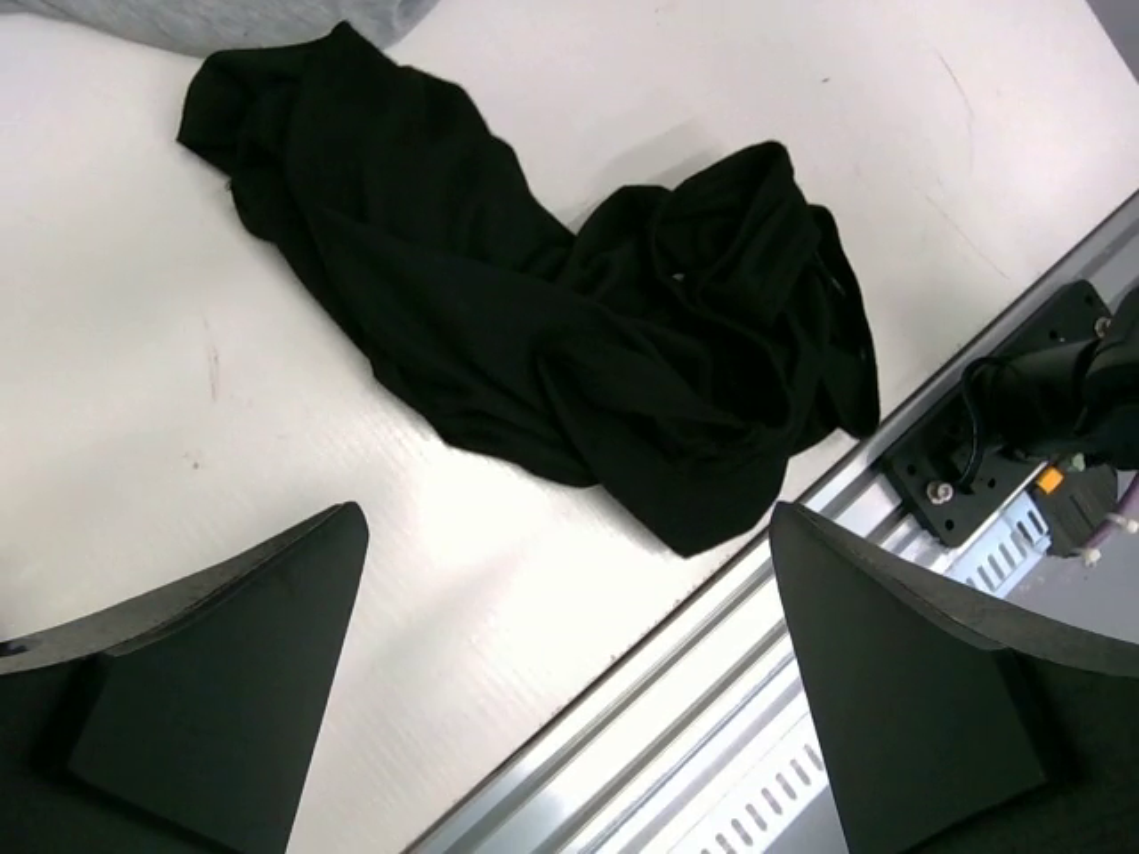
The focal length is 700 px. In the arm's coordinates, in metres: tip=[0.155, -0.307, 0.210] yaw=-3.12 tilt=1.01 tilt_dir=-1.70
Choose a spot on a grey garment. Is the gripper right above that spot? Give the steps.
Grey garment: at (200, 27)
Spot straight below the gripper: (478, 515)
Gap right in the picture ≈ -0.138 m
Gap up in the picture ≈ 0.231 m
Picture right, in the arm's axes = (cos(yaw), sin(yaw)) = (cos(-3.12), sin(-3.12)) = (-1.000, -0.022)
Picture up, in the arm's axes = (-sin(yaw), cos(yaw)) = (0.022, -1.000)
Move = gap right × picture right + gap up × picture up = -0.138 × (-1.000, -0.022) + 0.231 × (0.022, -1.000) = (0.143, -0.228) m
Goal = tip + move = (0.155, -0.307) + (0.143, -0.228) = (0.298, -0.535) m
Distance to move = √(0.143² + (-0.228)²) = 0.269 m
Lined up (within 0.02 m)? 0.269 ≥ 0.02, so no
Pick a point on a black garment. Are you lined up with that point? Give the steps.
Black garment: at (365, 164)
Spot straight below the gripper: (478, 515)
Gap right in the picture ≈ -0.055 m
Gap up in the picture ≈ 0.146 m
Picture right, in the arm's axes = (cos(yaw), sin(yaw)) = (cos(-3.12), sin(-3.12)) = (-1.000, -0.022)
Picture up, in the arm's axes = (-sin(yaw), cos(yaw)) = (0.022, -1.000)
Move = gap right × picture right + gap up × picture up = -0.055 × (-1.000, -0.022) + 0.146 × (0.022, -1.000) = (0.058, -0.145) m
Goal = tip + move = (0.155, -0.307) + (0.058, -0.145) = (0.213, -0.452) m
Distance to move = √(0.058² + (-0.145)²) = 0.156 m
Lined up (within 0.02 m)? 0.156 ≥ 0.02, so no
